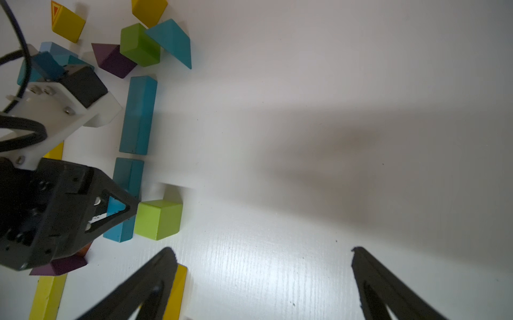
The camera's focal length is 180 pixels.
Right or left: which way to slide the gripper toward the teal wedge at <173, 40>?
Should be left.
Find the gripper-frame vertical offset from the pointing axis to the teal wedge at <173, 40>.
You'd move 4.2 inches up.
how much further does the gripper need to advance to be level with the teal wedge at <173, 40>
That'd be 6.5 inches.
